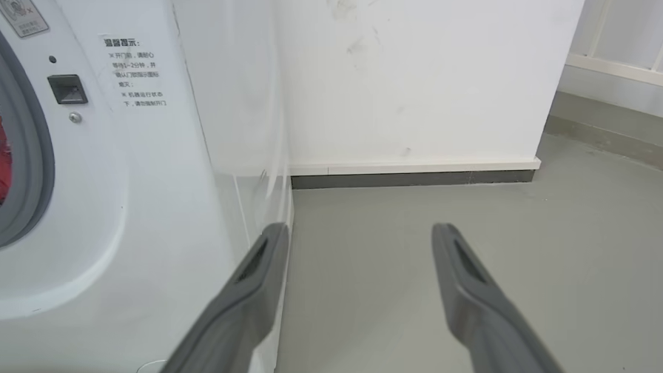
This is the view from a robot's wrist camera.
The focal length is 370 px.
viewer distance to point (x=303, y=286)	744 mm
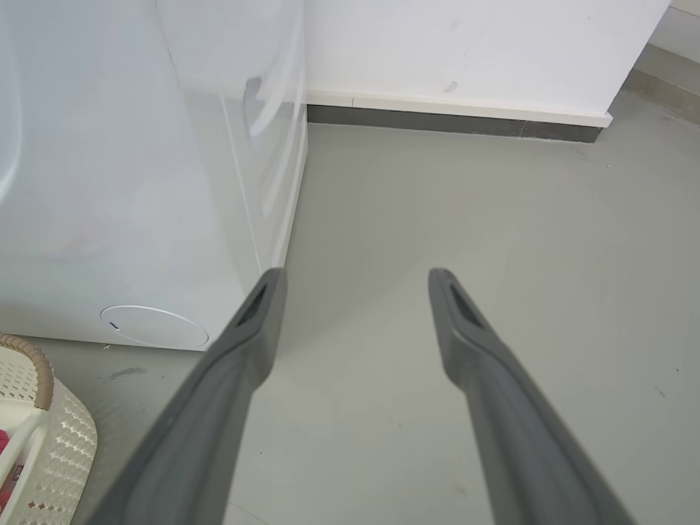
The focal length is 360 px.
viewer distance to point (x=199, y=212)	254 mm
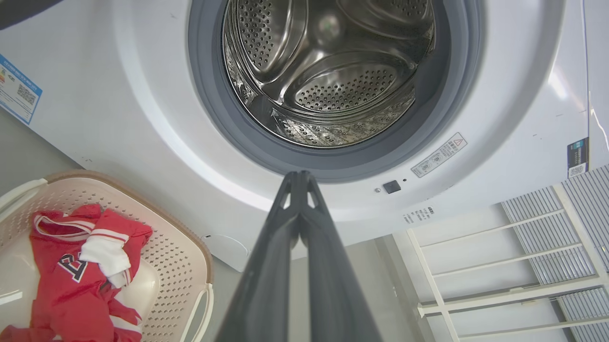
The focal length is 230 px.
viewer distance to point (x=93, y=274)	321 mm
